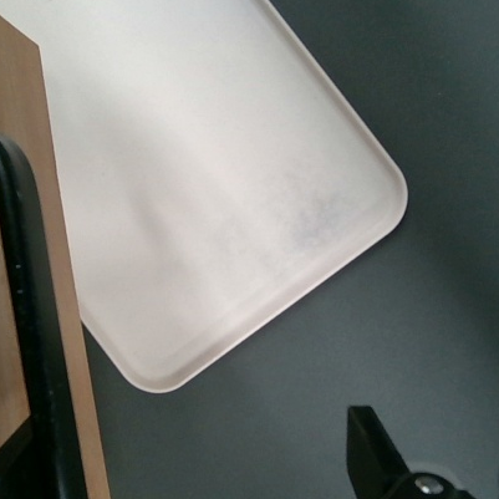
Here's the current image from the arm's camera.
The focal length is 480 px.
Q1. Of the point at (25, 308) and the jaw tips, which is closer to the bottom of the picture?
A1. The jaw tips are nearer the bottom of the picture than the point at (25, 308).

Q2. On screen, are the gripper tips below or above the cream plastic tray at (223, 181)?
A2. The gripper tips appear below the cream plastic tray at (223, 181) in the image.

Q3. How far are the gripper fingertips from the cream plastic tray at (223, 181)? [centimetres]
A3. 24.6 centimetres away.

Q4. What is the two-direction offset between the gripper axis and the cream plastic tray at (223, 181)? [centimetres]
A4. The gripper should go 0.2 centimetres to the right and 7.8 centimetres up.

